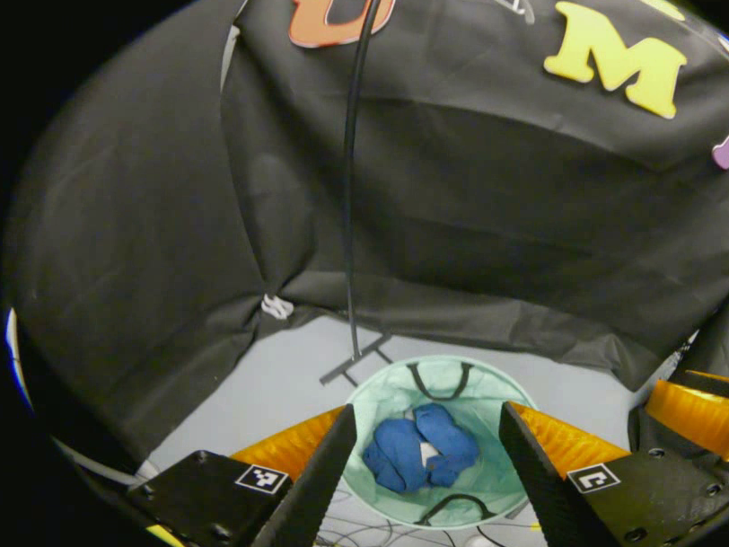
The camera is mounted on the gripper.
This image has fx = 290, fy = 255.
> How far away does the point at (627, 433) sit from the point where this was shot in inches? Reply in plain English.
The distance from the camera to the point at (627, 433) is 19.3 inches.
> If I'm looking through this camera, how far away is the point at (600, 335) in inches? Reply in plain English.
Measured from the camera, the point at (600, 335) is 27.7 inches away.
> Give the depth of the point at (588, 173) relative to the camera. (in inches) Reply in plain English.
From where the picture was taken, the point at (588, 173) is about 17.8 inches away.
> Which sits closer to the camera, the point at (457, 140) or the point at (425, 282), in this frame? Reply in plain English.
Between the point at (457, 140) and the point at (425, 282), the one that comes first in depth is the point at (457, 140).
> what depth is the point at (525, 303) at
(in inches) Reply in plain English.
The camera's distance to the point at (525, 303) comes out to 31.0 inches.
